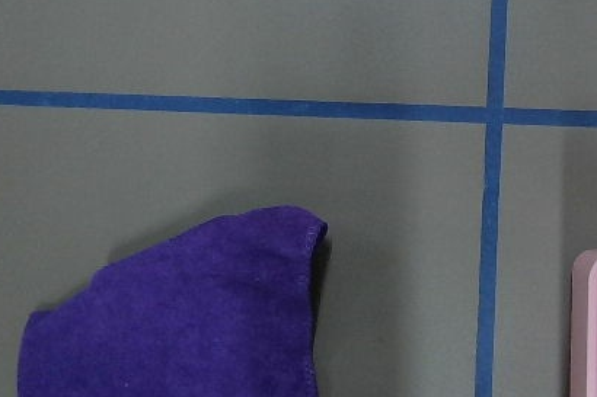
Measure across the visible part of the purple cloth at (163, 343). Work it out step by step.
Physical size ~ 18.1 cm
Edges: (22, 343), (310, 343)
Size in pixels = 310 - 22 = 288 px
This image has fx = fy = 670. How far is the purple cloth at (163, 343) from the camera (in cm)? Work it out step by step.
Depth = focal length * physical size / size in pixels = 670 * 18.1 / 288 = 42.1 cm
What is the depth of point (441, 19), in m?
0.421
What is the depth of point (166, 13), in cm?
43.8
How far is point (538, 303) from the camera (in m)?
0.401
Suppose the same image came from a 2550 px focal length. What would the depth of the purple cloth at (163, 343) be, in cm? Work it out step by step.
Depth = focal length * physical size / size in pixels = 2550 * 18.1 / 288 = 160.3 cm
